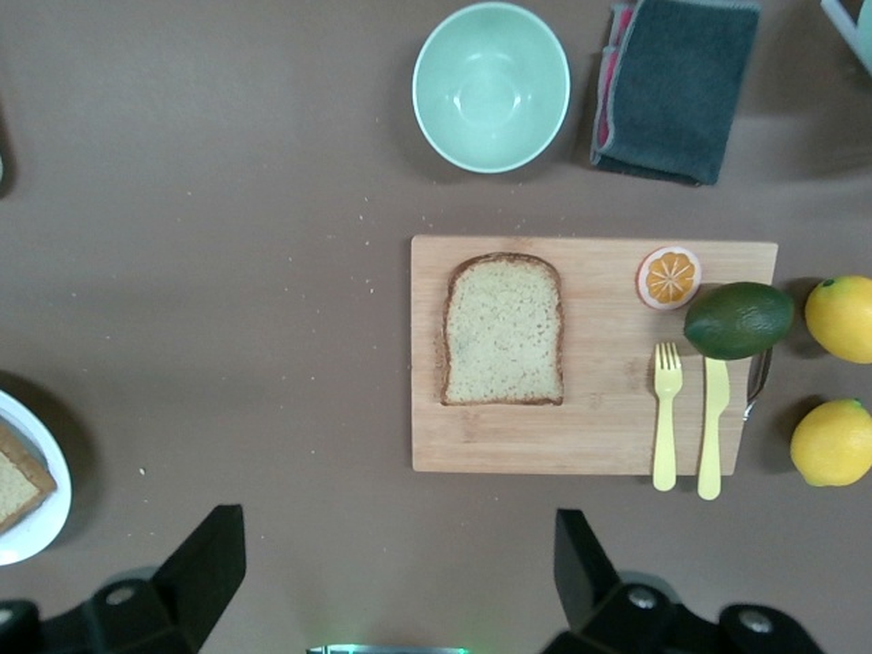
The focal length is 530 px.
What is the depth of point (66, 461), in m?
0.560
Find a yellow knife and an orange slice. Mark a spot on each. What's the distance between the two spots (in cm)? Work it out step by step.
Yellow knife: pixel (715, 368), depth ≈ 50.0 cm
Orange slice: pixel (671, 271), depth ≈ 47.3 cm
Offset across the image ≈ 10.5 cm
Depth offset = 50.0 - 47.3 = 2.7 cm
Straight-line distance = √(offset across the image² + depth offset²) = √(10.5² + 2.7²) = 10.8 cm
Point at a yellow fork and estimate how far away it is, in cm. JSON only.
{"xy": [668, 361], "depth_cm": 49.4}
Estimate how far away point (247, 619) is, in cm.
61.9
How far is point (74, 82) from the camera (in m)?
0.454
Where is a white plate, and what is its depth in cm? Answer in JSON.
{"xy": [41, 525], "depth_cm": 54.6}
